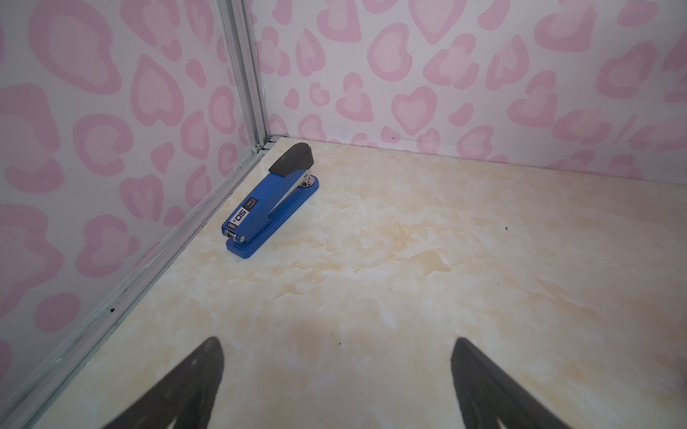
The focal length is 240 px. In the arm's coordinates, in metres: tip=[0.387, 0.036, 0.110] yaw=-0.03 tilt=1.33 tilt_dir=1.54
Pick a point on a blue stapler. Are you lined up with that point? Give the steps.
Blue stapler: at (290, 183)
Where the gripper would land if lowered vertically: (330, 422)
Error right in the picture ≈ -0.050 m
Error up in the picture ≈ 0.207 m
Picture right, in the arm's axes = (cos(yaw), sin(yaw)) = (cos(-0.03), sin(-0.03)) = (1.000, -0.030)
Picture up, in the arm's axes = (-sin(yaw), cos(yaw)) = (0.030, 1.000)
Move = error right × picture right + error up × picture up = -0.050 × (1.000, -0.030) + 0.207 × (0.030, 1.000) = (-0.044, 0.208) m
New position = tip + move = (0.387, 0.036) + (-0.044, 0.208) = (0.343, 0.244) m
Distance to move = √((-0.044)² + 0.208²) = 0.213 m
Lined up (within 0.02 m)? 0.213 ≥ 0.02, so no
